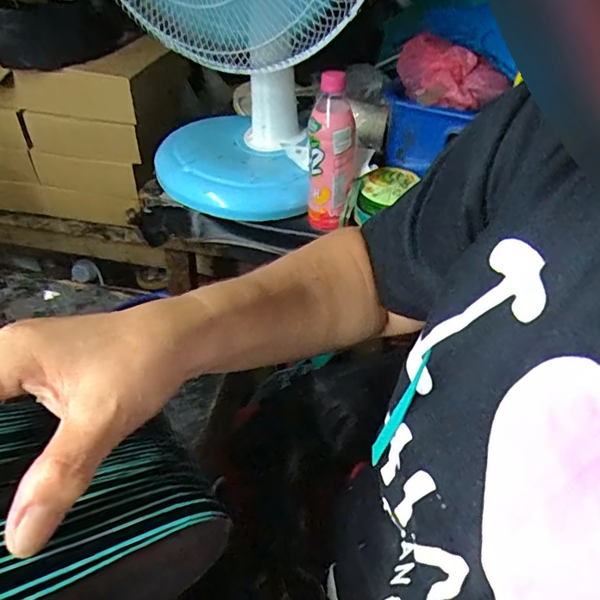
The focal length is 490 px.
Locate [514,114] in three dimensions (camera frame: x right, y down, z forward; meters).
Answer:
(0.103, -0.090, 0.235)

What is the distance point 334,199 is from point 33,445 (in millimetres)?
523

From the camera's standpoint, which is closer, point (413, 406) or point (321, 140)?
point (413, 406)

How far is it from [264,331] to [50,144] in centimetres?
83.0

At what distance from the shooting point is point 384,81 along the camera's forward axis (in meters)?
0.854

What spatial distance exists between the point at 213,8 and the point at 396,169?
1.054 feet

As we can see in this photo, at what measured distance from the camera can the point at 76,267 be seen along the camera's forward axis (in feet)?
3.849

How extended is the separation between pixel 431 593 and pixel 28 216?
1091mm

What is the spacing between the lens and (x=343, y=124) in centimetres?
61.8

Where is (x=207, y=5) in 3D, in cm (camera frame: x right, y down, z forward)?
(-10.2, -32.4, 53.4)

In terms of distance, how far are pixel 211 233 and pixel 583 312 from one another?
61.7 centimetres

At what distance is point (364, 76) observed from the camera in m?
0.846

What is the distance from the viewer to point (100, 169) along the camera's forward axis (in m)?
0.901

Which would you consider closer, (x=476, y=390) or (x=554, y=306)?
(x=554, y=306)

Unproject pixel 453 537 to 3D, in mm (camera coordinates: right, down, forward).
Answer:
(71, 111, 226)

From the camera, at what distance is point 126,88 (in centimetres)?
81.9

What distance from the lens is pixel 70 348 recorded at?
7.84 inches

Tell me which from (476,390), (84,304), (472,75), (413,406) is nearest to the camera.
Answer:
(476,390)

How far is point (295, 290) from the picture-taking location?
305 mm

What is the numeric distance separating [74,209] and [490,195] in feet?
3.097

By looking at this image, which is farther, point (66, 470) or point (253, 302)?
point (253, 302)

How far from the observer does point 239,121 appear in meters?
0.838

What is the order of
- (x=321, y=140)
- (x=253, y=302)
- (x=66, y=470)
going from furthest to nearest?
(x=321, y=140), (x=253, y=302), (x=66, y=470)
